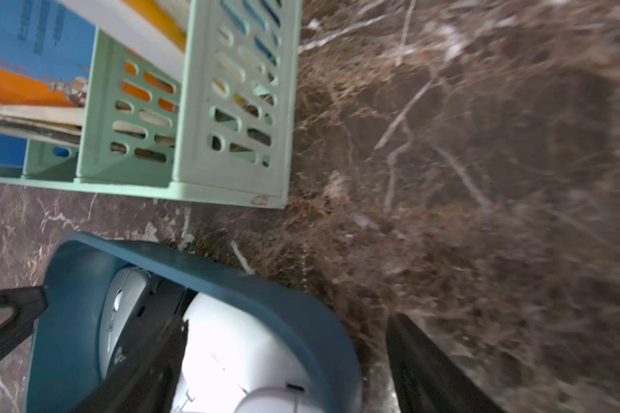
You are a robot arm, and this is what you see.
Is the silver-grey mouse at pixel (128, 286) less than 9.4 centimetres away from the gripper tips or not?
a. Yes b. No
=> b
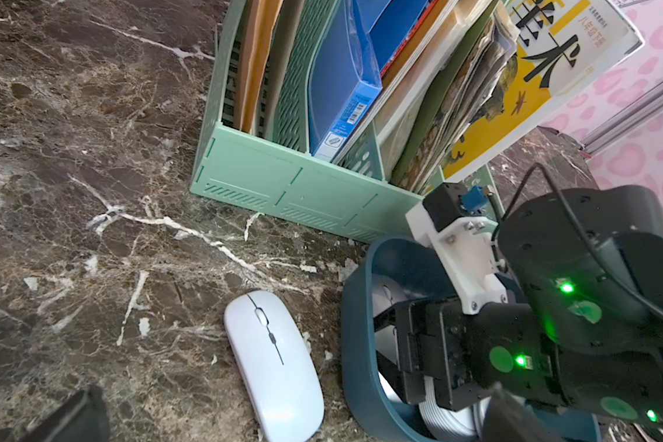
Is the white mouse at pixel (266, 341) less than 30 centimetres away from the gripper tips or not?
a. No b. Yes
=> b
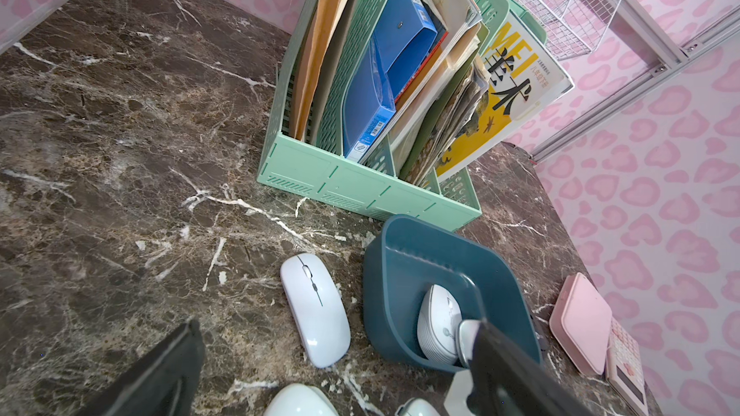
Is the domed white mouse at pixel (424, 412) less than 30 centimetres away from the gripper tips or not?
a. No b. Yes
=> b
